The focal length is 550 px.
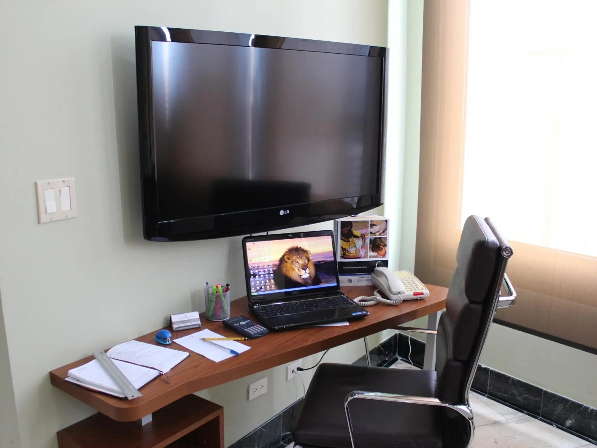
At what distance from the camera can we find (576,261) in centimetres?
245

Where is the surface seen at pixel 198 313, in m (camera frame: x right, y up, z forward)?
(-0.36, -0.32, 1.99)

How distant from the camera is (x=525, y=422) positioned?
2.67 metres

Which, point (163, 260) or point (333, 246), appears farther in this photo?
point (333, 246)

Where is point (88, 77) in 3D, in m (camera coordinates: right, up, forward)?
(-0.61, 0.42, 1.58)

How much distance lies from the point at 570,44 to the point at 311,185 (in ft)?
4.15

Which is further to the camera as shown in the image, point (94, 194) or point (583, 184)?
point (583, 184)

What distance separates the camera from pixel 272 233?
2.34m

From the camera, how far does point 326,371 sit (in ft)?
6.64

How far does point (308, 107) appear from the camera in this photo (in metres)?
2.08

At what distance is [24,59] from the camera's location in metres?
1.42

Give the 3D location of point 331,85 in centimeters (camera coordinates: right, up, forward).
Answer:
(13, 53, 214)

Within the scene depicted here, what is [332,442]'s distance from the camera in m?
1.67

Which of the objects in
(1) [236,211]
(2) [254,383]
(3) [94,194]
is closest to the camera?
(3) [94,194]

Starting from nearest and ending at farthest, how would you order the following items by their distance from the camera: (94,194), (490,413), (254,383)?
(94,194), (254,383), (490,413)

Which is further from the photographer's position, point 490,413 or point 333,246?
point 490,413

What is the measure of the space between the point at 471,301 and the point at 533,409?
1.54 meters

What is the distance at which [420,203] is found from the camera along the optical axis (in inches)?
117

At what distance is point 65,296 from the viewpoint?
1.60 meters

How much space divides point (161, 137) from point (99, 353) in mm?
676

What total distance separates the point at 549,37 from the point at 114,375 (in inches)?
86.3

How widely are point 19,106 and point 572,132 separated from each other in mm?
2134

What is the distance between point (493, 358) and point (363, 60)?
5.44 ft
